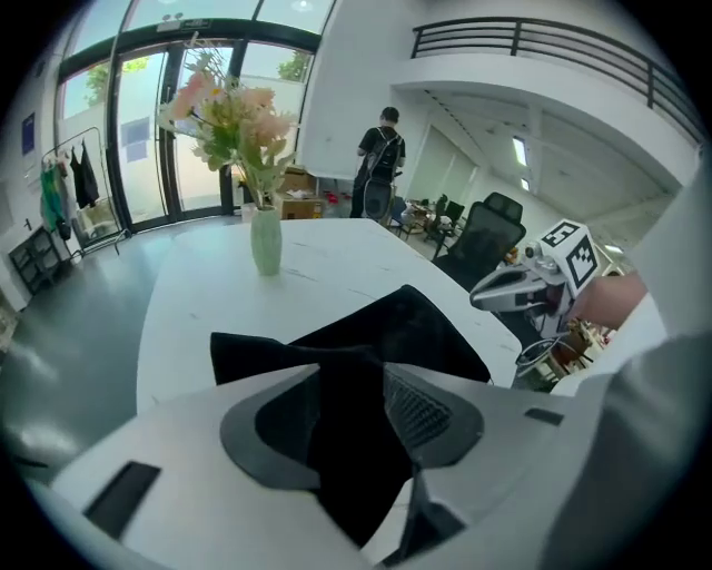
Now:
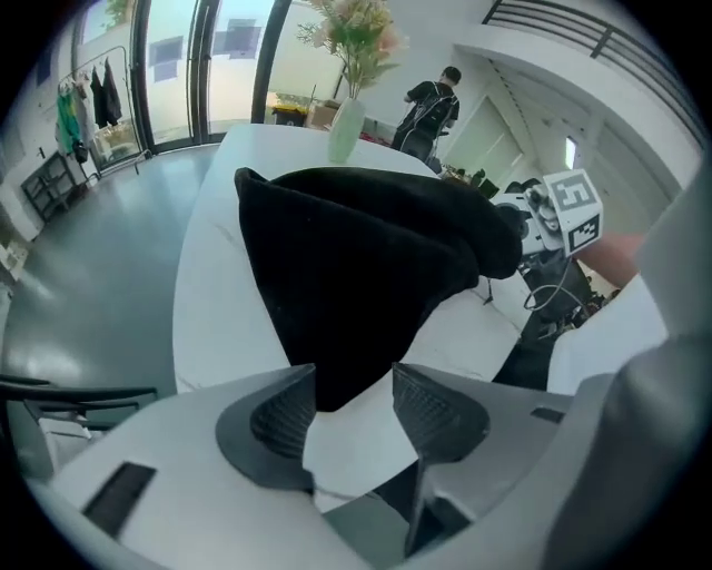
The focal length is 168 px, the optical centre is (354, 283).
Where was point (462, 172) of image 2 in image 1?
[426, 202]
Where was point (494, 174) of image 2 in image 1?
[456, 194]
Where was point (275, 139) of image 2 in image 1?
[210, 255]
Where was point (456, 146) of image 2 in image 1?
[415, 179]
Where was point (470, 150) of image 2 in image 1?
[428, 180]
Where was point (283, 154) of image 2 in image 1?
[214, 280]
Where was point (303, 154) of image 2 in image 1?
[234, 273]
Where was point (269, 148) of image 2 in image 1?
[202, 274]
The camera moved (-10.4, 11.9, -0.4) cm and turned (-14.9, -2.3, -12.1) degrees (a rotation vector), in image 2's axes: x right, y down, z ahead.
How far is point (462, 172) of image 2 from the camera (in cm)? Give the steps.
Match in image 1: (426, 202)
Lens distortion: too large to triangulate
Estimated depth: about 344.0 cm
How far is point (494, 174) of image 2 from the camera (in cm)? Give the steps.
Match in image 1: (456, 194)
Lens distortion: too large to triangulate
Estimated depth: about 361.3 cm
